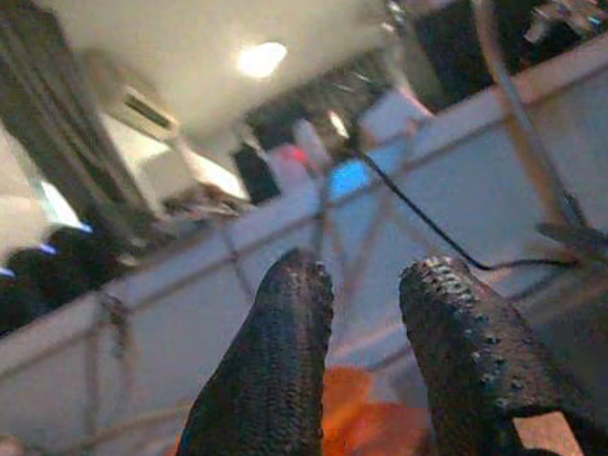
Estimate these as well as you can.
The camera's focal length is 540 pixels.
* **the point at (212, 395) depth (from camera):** 67 millimeters.
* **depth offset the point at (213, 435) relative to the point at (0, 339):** -642 millimeters.
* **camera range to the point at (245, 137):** 687 millimeters.
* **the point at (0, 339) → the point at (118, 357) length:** 190 millimeters.
